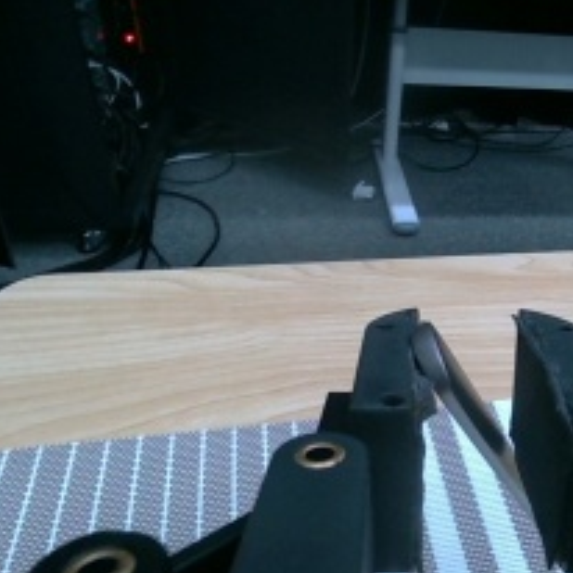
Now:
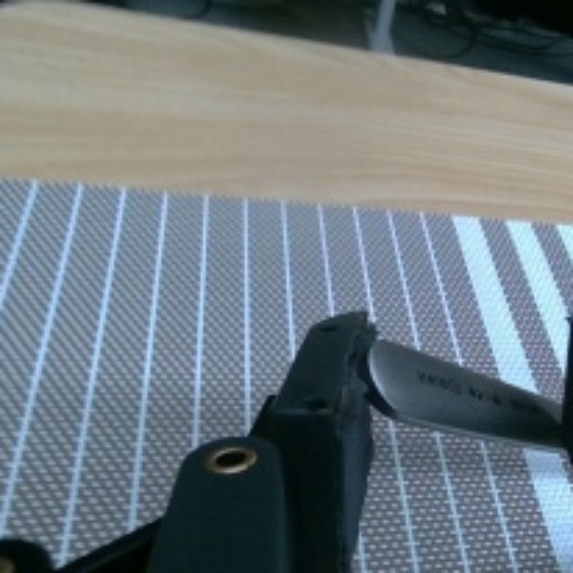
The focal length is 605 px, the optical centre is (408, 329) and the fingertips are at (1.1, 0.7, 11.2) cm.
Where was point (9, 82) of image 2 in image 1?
out of view
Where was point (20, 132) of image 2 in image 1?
[0, 405]
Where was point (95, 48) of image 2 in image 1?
[66, 314]
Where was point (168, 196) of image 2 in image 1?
[110, 443]
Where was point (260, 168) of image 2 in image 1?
[189, 401]
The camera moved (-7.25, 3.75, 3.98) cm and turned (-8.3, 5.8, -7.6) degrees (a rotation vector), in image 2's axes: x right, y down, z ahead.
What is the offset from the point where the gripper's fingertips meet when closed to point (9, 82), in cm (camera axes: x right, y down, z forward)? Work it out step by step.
Match in image 1: out of view, so can't triangulate
Depth by eye ~ 21.5 cm
Right of the camera ~ -14.4 cm
Down from the camera ~ -8.9 cm
Offset = (right, down, depth) - fingertips = (-14.4, -8.9, 21.5) - (1.1, 0.7, 11.2) = (-15.5, -9.6, 10.3) cm
Between the fingers? no
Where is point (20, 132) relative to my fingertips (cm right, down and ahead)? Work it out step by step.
Match in image 1: (0, 405)
Lens distortion: small
Without the rotation = (0, 405) rotated by (8.3, -5.8, 7.6) degrees = (-96, 257)
Parallax in y = 257 - 132 = 125 px
Pixels from centre = 257 - 329 = -72 px
Depth = (focal length * move down - pixels from centre * move ahead) / parallax = (605 * 3.75 - (-72) * 3.98) / 125 = (2268.75 - (-286.56)) / 125 = 2555.31 / 125 = 20.4 cm
Right of the camera ~ -13.2 cm
Down from the camera ~ -6.8 cm
Offset = (right, down, depth) - fingertips = (-13.2, -6.8, 20.4) - (1.1, 0.7, 11.2) = (-14.3, -7.5, 9.2) cm
Between the fingers? no
